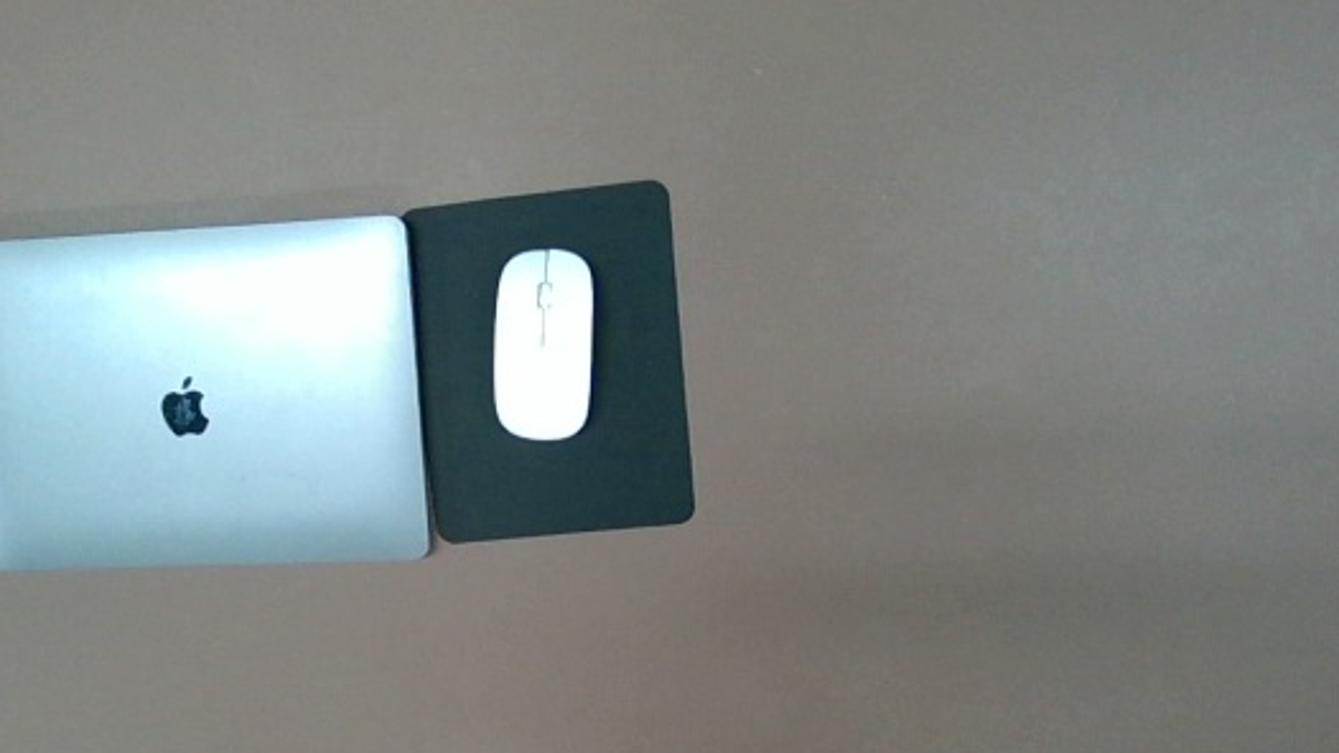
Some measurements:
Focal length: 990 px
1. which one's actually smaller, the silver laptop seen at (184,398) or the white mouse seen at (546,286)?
white mouse
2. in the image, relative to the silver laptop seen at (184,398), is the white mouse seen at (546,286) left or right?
right
